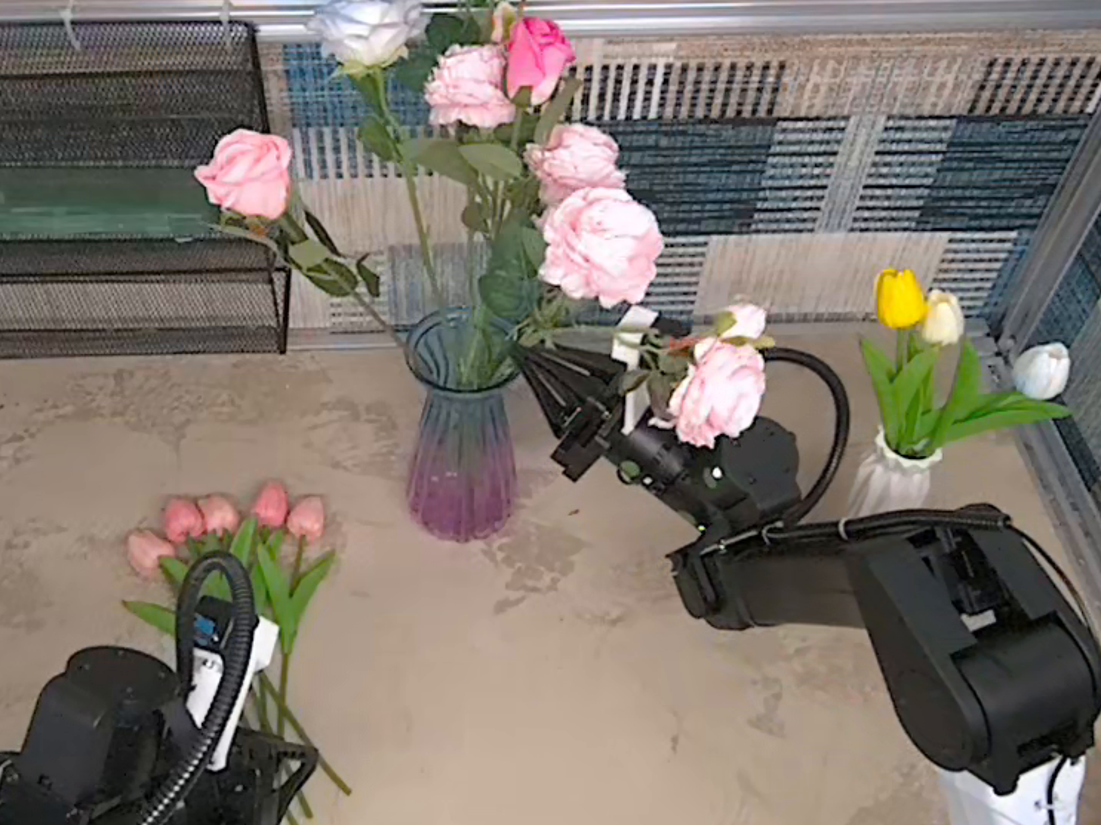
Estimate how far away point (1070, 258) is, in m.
1.166
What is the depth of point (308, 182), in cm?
112.3
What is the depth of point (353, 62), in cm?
80.4
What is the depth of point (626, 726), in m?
0.954
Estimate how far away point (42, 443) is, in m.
1.157
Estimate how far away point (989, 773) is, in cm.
58.1
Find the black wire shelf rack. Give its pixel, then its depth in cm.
(46, 178), 108.4 cm
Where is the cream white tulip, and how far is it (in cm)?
(943, 320), 83.2 cm
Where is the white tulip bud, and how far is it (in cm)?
(1043, 369), 78.4 cm
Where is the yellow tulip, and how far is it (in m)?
(900, 302), 0.833 m
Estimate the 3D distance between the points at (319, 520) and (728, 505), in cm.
41.1
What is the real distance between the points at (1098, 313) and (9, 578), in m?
1.090
